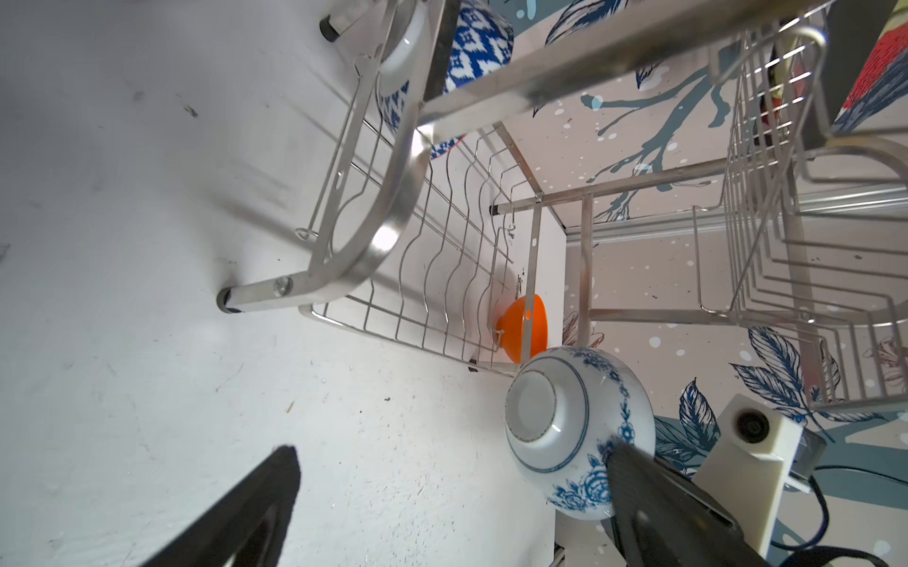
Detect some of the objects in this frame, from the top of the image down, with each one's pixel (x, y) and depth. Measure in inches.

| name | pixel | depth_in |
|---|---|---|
| blue white patterned bowl | [483, 44] | 7.9 |
| orange bowl | [510, 322] | 18.6 |

